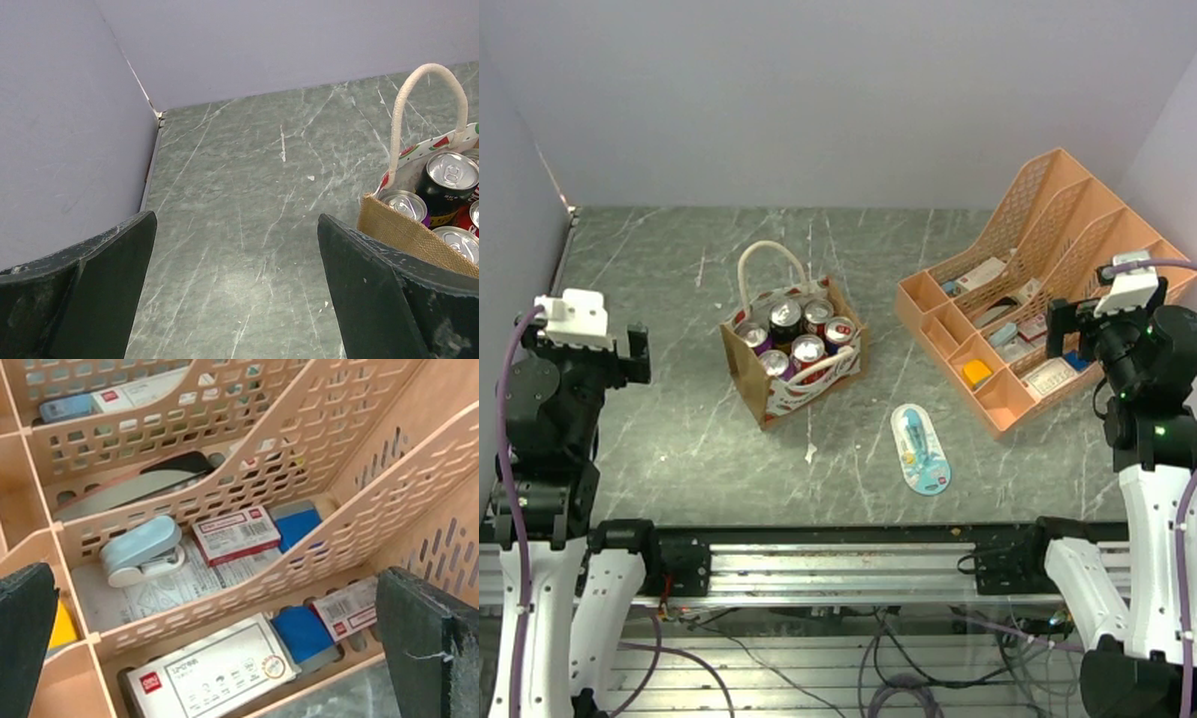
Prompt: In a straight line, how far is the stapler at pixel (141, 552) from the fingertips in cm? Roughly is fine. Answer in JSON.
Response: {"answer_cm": 26}

